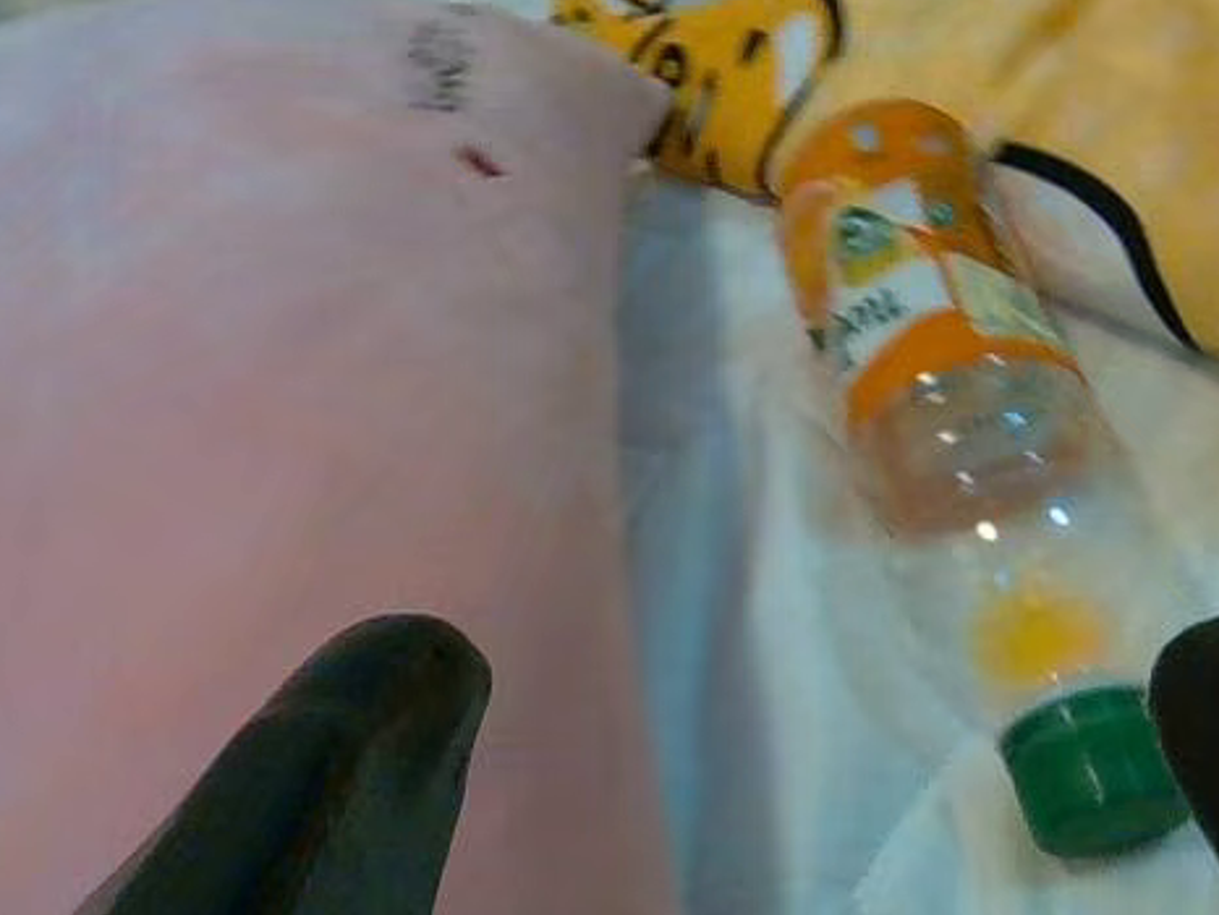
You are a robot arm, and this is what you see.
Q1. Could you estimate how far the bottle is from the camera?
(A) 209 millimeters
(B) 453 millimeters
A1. A

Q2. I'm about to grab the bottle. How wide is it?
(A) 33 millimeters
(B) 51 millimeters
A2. B

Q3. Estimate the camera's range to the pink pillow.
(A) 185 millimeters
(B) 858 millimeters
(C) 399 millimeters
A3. A

